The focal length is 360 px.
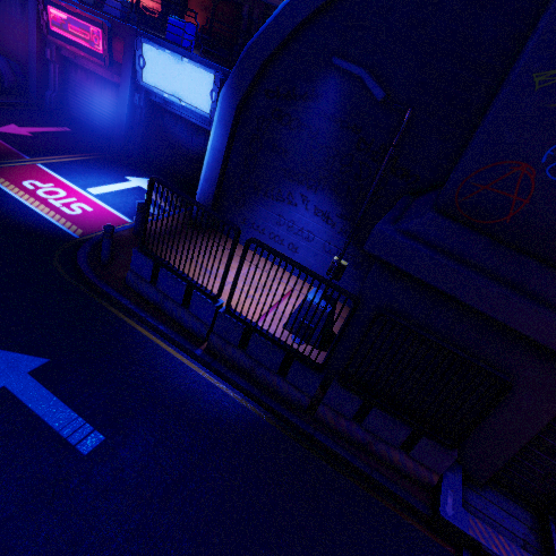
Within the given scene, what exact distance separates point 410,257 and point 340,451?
392 cm

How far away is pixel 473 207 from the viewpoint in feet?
19.1

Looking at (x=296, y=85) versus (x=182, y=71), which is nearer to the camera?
(x=296, y=85)

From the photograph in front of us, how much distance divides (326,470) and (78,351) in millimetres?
5192

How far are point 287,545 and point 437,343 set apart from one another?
3.83m

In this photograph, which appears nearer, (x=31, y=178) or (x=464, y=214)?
(x=464, y=214)

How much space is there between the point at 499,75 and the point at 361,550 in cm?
940

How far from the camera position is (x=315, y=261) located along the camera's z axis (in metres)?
11.1

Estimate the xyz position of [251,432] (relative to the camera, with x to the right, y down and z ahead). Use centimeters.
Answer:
(-45, 284, 709)

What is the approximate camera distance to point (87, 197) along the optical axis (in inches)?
469

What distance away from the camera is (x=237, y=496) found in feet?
20.1

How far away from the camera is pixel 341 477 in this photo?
6.89 meters

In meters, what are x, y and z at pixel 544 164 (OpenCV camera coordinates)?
(4.07, -1.74, 5.14)

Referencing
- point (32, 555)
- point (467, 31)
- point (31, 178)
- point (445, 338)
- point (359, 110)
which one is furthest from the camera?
point (31, 178)

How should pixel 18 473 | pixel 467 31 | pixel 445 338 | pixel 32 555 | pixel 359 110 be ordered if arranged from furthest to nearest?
1. pixel 359 110
2. pixel 467 31
3. pixel 445 338
4. pixel 18 473
5. pixel 32 555

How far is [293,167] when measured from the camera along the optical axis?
10224 millimetres

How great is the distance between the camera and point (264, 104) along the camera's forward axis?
993 cm

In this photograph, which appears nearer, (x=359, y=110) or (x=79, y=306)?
(x=79, y=306)

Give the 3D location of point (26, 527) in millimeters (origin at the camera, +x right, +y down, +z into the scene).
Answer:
(-3177, 3143, 5125)

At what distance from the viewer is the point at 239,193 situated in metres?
11.4

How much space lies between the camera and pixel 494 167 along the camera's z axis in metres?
5.46

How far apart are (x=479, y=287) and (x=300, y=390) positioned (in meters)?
3.89

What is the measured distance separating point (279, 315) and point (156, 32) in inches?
674
